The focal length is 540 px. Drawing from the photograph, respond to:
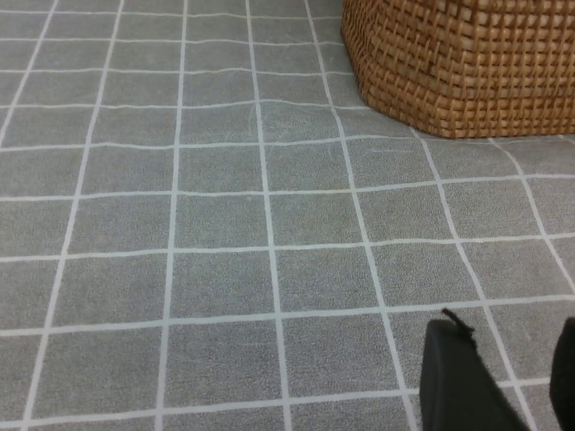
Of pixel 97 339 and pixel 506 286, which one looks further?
pixel 506 286

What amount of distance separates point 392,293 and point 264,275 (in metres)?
0.06

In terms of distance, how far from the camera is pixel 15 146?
1.024 feet

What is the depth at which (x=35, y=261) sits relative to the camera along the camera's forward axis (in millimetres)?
254

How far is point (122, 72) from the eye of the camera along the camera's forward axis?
0.38 metres

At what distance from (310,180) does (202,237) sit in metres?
0.07

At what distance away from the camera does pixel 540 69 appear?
1.025 feet

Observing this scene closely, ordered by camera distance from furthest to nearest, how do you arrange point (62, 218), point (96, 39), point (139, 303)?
point (96, 39), point (62, 218), point (139, 303)

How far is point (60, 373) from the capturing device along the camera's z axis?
215 millimetres

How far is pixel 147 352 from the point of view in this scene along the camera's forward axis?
0.734 feet

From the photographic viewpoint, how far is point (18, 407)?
0.20m

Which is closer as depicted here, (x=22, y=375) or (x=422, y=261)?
(x=22, y=375)

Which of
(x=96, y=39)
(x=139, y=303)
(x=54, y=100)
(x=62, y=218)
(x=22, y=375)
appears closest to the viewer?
(x=22, y=375)

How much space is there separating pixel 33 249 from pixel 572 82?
1.021 feet

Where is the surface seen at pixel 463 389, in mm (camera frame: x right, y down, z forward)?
(27, 27, 83)

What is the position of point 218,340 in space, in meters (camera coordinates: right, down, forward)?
(-0.029, 0.053, 0.230)

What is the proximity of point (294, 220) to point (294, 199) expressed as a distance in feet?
0.05

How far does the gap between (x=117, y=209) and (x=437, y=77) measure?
19.5 centimetres

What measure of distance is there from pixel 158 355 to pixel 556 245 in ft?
0.68

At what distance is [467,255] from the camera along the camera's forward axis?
0.27 m

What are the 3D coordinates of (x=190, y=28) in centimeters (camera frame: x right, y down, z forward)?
(-7.6, -14.7, 43.2)

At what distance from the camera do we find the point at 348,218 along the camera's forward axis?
288 millimetres

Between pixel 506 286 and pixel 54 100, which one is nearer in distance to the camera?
pixel 506 286
